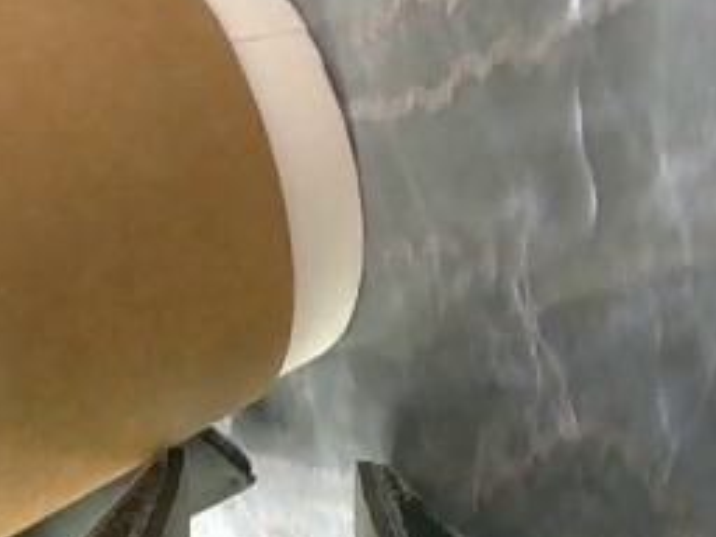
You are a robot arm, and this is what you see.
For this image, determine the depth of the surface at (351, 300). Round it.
14 cm

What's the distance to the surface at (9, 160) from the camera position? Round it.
10 cm

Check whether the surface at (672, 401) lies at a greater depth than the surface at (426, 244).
No

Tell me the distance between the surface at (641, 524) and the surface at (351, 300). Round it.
5 cm

